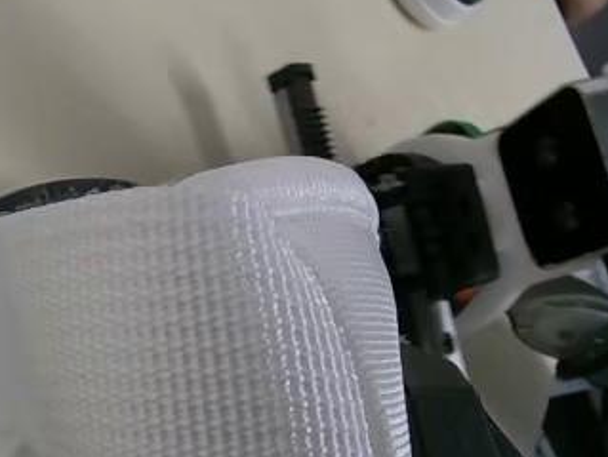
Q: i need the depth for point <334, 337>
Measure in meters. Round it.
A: About 0.06 meters
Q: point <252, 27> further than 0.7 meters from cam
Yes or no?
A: No
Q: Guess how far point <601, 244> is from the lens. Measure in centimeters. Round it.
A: About 18 centimeters
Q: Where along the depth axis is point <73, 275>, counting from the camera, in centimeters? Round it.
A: About 6 centimeters
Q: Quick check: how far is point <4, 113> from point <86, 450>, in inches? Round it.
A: About 6 inches
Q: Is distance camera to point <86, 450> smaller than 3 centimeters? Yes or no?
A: No
